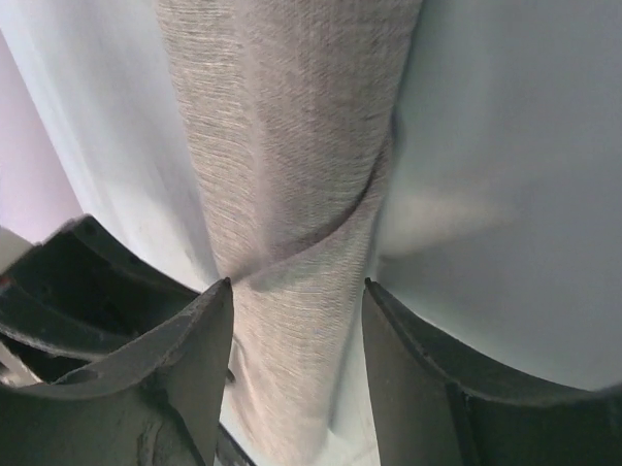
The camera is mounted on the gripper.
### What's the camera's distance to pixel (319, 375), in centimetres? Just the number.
18.6

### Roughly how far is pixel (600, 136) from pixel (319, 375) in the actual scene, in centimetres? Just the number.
13.9

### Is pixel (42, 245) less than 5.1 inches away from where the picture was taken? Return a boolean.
False

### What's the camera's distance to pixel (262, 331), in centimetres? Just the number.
17.8

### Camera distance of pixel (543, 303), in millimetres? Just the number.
104

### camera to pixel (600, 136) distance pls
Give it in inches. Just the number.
3.2

